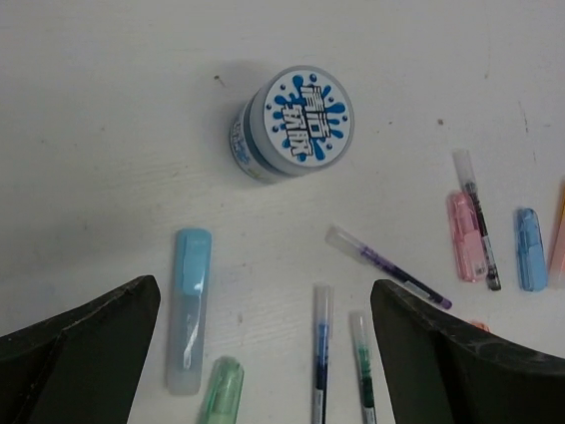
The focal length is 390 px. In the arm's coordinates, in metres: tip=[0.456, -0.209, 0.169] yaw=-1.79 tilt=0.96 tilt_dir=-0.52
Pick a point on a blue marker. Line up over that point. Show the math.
Blue marker: pixel (322, 293)
Spot straight below the gripper: (198, 269)
Error right in the image ≈ 0.104 m
Error up in the image ≈ -0.022 m
Image right, in the arm's axes = (cos(yaw), sin(yaw)) = (cos(-1.79), sin(-1.79)) = (-0.217, -0.976)
Image up, in the arm's axes = (-sin(yaw), cos(yaw)) = (0.976, -0.217)
Move = error right × image right + error up × image up = 0.104 × (-0.217, -0.976) + (-0.022) × (0.976, -0.217) = (-0.044, -0.097) m
New position = tip + move = (0.456, -0.209) + (-0.044, -0.097) = (0.412, -0.306) m
Length of the move = √((-0.044)² + (-0.097)²) = 0.107 m
Lined up before moving (within 0.02 m)? 0.107 ≥ 0.02, so no
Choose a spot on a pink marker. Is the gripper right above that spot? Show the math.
Pink marker: pixel (465, 229)
Spot straight below the gripper: (198, 269)
Error right in the image ≈ 0.245 m
Error up in the image ≈ 0.033 m
Image right, in the arm's axes = (cos(yaw), sin(yaw)) = (cos(-1.79), sin(-1.79)) = (-0.217, -0.976)
Image up, in the arm's axes = (-sin(yaw), cos(yaw)) = (0.976, -0.217)
Move = error right × image right + error up × image up = 0.245 × (-0.217, -0.976) + 0.033 × (0.976, -0.217) = (-0.021, -0.246) m
New position = tip + move = (0.456, -0.209) + (-0.021, -0.246) = (0.435, -0.455) m
Length of the move = √((-0.021)² + (-0.246)²) = 0.247 m
Lined up (within 0.02 m)? 0.247 ≥ 0.02, so no
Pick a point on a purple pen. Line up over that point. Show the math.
Purple pen: pixel (338, 238)
Spot straight below the gripper: (198, 269)
Error right in the image ≈ 0.118 m
Error up in the image ≈ 0.023 m
Image right, in the arm's axes = (cos(yaw), sin(yaw)) = (cos(-1.79), sin(-1.79)) = (-0.217, -0.976)
Image up, in the arm's axes = (-sin(yaw), cos(yaw)) = (0.976, -0.217)
Move = error right × image right + error up × image up = 0.118 × (-0.217, -0.976) + 0.023 × (0.976, -0.217) = (-0.003, -0.120) m
New position = tip + move = (0.456, -0.209) + (-0.003, -0.120) = (0.453, -0.329) m
Length of the move = √((-0.003)² + (-0.120)²) = 0.120 m
Lined up before moving (within 0.02 m)? 0.120 ≥ 0.02, so no
